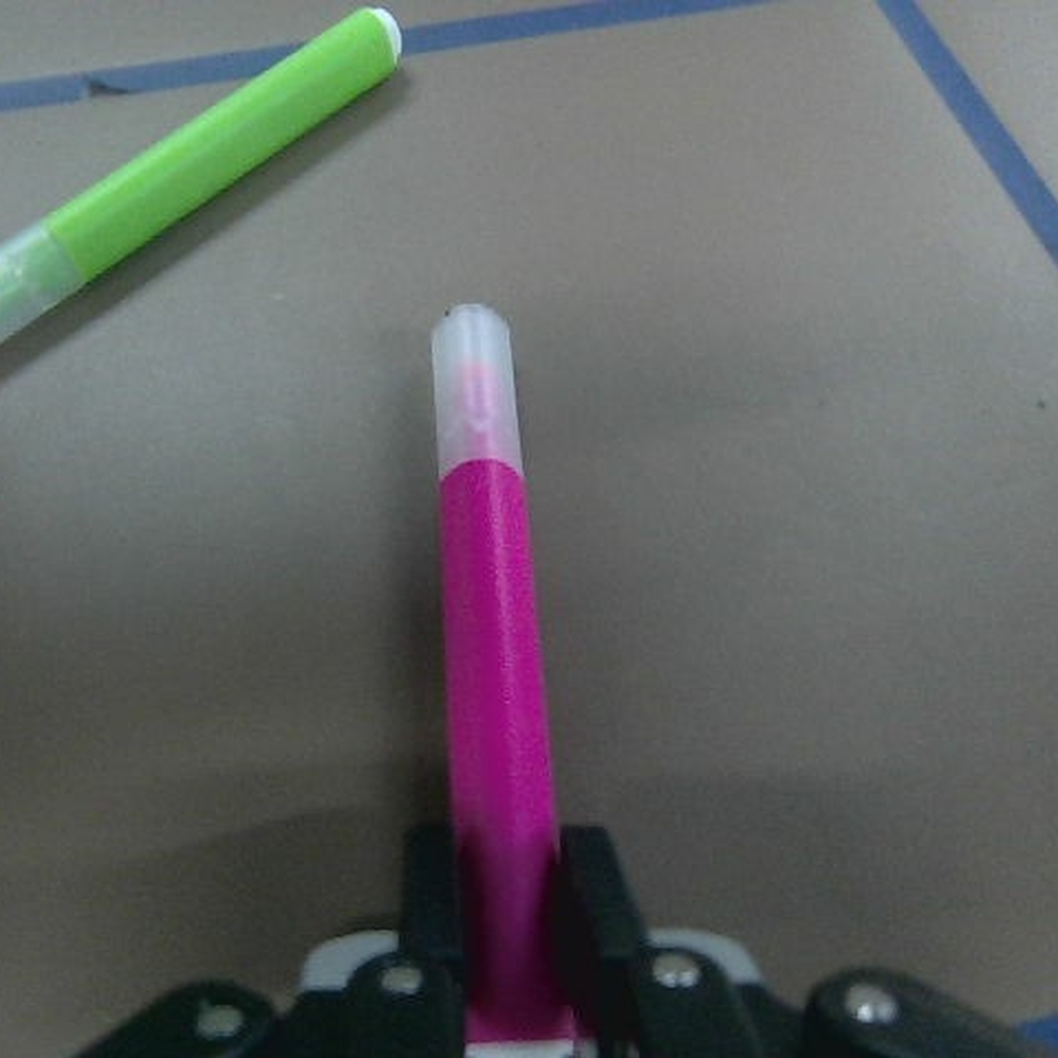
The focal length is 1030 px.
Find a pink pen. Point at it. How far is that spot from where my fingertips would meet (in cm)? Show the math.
Where the fingertips would meet: at (507, 898), depth ≈ 16.0 cm
Pink pen: at (499, 728), depth ≈ 14.9 cm
Forward = object depth − fingertip depth = 14.9 − 16.0 = -1.1 cm
Right of the fingertips ≈ -0.2 cm
Down from the fingertips ≈ -2.9 cm
Straight-line distance = √(forward² + right² + down²) = √((-1.1)² + (-0.2)² + (-2.9)²) = 3.1 cm
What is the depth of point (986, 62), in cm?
25.1
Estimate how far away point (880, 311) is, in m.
0.214
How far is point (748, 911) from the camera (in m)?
0.157
